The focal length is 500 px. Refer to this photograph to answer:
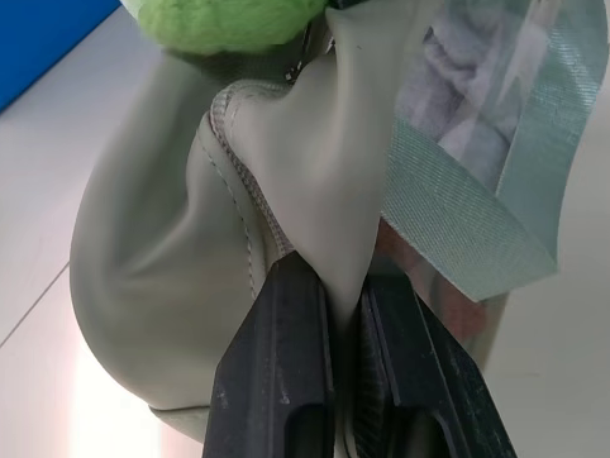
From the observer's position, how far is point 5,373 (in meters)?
0.254

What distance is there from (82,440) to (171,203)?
0.562 feet

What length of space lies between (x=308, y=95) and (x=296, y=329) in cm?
4.2

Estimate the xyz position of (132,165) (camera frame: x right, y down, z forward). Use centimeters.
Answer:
(-3.6, -1.3, 10.2)

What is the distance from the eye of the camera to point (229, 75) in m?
0.105

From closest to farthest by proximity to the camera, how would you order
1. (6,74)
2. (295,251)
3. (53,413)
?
1. (295,251)
2. (53,413)
3. (6,74)

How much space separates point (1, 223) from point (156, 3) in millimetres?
294

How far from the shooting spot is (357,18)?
86mm

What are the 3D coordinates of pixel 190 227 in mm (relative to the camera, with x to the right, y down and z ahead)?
(-23, 0, 99)

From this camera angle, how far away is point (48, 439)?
225 millimetres

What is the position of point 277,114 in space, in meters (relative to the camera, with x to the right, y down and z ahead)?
(-0.005, -0.020, 0.089)

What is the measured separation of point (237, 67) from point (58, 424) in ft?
0.665

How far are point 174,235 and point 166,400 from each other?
47 millimetres

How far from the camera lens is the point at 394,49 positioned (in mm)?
84

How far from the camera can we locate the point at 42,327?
26.7 centimetres

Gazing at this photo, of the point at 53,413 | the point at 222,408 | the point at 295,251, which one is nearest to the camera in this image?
the point at 222,408

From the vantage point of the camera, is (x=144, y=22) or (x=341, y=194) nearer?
(x=341, y=194)

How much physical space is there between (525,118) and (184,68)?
0.397 ft

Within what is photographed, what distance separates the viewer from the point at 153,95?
105 millimetres

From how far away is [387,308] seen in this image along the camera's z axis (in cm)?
7.0

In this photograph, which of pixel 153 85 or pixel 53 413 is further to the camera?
pixel 53 413

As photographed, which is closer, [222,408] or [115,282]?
[222,408]

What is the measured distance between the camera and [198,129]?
10.1 centimetres
